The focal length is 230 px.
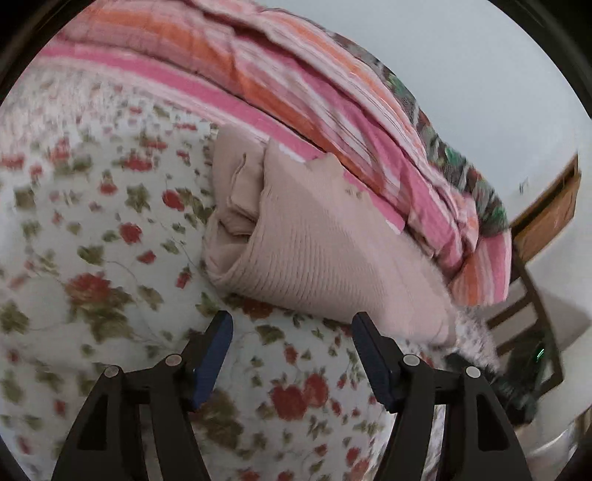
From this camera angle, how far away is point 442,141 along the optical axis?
0.526 m

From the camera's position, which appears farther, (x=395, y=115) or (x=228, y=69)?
(x=395, y=115)

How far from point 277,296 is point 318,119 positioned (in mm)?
329

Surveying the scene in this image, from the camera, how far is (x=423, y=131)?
0.476m

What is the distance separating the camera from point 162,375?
0.061 metres

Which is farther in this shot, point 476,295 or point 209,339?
point 476,295

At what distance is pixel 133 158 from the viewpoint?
13.3 cm

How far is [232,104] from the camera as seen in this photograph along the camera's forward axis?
0.290 meters

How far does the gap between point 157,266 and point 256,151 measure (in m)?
0.135

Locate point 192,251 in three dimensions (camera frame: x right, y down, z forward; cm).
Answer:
(-6.1, -0.4, 12.9)

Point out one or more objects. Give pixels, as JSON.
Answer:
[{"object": "wooden chair", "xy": [541, 319]}, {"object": "pale pink knitted sweater", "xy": [315, 244]}, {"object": "floral bedsheet", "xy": [93, 259]}]

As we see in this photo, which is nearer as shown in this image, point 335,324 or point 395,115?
point 335,324

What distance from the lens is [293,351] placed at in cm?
13.0

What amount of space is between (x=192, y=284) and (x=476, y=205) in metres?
0.802

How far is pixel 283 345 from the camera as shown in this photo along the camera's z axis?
0.129 metres

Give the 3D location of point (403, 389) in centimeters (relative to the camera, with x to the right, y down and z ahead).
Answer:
(3.9, 4.6, 6.2)

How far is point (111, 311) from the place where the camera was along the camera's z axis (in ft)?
0.254

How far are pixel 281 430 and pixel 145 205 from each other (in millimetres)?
155
